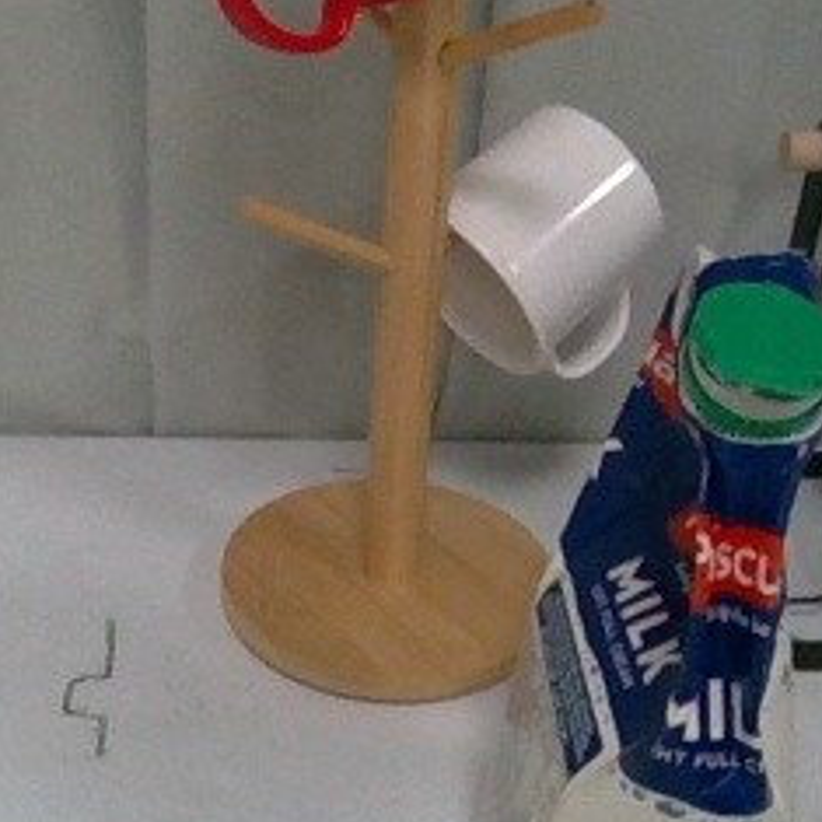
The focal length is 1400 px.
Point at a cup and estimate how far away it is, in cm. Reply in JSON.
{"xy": [557, 208], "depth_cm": 45.5}
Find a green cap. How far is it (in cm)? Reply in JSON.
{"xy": [767, 348], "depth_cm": 26.7}
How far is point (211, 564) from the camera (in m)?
0.544
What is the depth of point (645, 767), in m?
0.294
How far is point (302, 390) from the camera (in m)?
0.601
